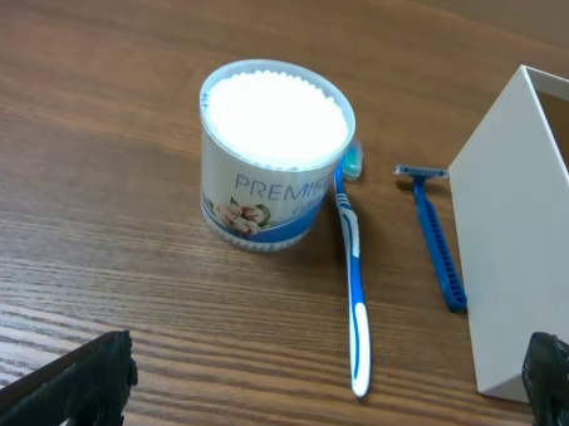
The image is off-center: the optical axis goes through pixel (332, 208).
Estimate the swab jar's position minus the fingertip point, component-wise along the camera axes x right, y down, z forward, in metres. (-0.028, -0.083, 0.114)
